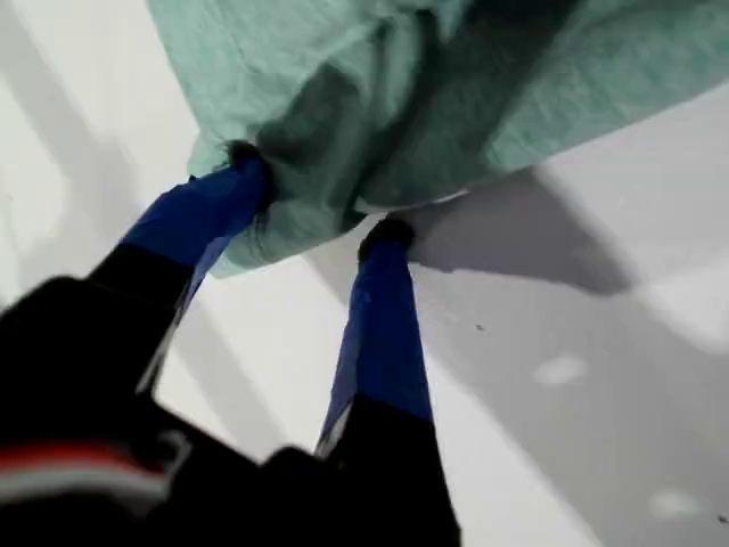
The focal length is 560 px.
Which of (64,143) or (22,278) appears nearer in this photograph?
(64,143)

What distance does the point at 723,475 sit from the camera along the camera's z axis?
0.437 ft

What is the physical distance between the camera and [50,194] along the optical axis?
24.5cm

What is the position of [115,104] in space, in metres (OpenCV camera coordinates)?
(-0.084, -0.058, 0.193)

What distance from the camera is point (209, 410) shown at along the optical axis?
25.9 cm

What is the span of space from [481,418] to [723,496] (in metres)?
0.06

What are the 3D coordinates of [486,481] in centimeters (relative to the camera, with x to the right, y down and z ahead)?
(4.0, 6.5, 17.7)

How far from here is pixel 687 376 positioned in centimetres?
12.7

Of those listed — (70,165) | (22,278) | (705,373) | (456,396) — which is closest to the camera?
(705,373)

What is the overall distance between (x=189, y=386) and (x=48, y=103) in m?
0.13

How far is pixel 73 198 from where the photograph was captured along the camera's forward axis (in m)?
0.24

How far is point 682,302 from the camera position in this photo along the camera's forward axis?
0.12 metres

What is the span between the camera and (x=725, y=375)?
0.12 meters

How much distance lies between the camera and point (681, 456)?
0.14 metres

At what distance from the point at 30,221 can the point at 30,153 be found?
0.137 feet

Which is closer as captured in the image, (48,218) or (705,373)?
(705,373)

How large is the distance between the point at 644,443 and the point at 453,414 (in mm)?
52

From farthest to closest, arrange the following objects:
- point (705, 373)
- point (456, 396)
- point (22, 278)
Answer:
point (22, 278), point (456, 396), point (705, 373)

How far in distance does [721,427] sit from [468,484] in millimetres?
79

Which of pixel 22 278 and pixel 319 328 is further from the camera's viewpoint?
pixel 22 278

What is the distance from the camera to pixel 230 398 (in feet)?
0.80

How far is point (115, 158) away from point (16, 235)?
11.2 cm

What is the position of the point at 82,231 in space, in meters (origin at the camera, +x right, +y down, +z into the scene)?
(-0.121, -0.018, 0.244)
